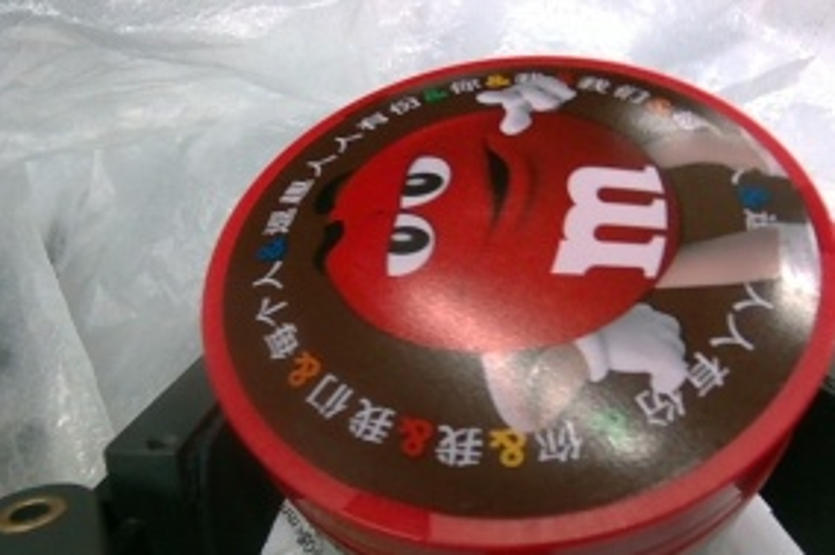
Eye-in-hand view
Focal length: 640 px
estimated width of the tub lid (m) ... 0.057
